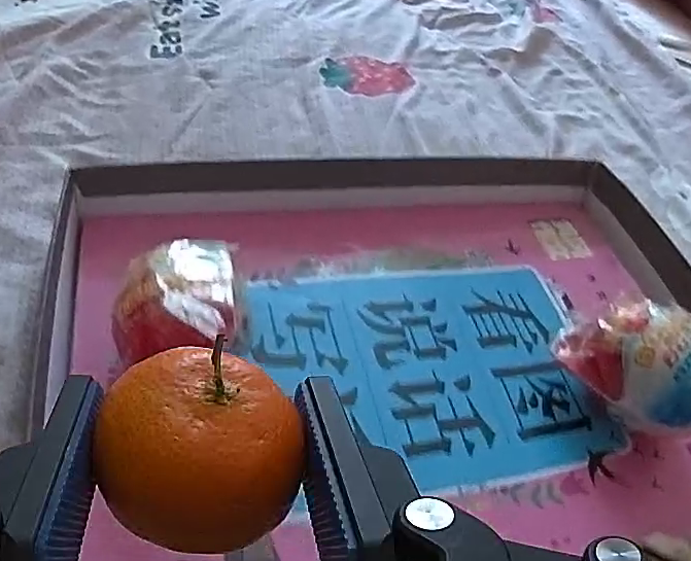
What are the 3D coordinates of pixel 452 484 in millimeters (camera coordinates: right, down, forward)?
(42, 75, 226)

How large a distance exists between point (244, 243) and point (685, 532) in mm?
241

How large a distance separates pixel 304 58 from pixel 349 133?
9.1 cm

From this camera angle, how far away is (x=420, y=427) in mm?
242

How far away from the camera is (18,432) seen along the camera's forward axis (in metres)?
0.202

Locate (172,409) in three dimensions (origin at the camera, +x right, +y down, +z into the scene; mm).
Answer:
(-27, 21, 99)

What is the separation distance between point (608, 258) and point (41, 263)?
29.7 cm

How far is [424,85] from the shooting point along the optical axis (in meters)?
0.453

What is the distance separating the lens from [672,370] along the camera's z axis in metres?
0.225

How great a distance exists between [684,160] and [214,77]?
372mm

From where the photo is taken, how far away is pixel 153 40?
42.3 cm

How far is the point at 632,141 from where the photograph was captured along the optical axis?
17.79 inches

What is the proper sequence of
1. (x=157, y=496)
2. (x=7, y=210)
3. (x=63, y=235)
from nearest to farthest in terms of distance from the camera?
(x=157, y=496)
(x=63, y=235)
(x=7, y=210)

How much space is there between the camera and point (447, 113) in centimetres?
43.2

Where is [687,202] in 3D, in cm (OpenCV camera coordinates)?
(25.5, -5.0, 41.8)

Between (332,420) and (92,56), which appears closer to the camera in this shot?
(332,420)

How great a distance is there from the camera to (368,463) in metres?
0.096

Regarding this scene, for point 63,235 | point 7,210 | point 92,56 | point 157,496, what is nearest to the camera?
point 157,496

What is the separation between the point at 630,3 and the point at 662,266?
1.985 feet

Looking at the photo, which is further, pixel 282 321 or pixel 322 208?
pixel 322 208

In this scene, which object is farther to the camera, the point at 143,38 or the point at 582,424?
the point at 143,38

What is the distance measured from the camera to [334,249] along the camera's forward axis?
1.008ft

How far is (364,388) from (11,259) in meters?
0.168
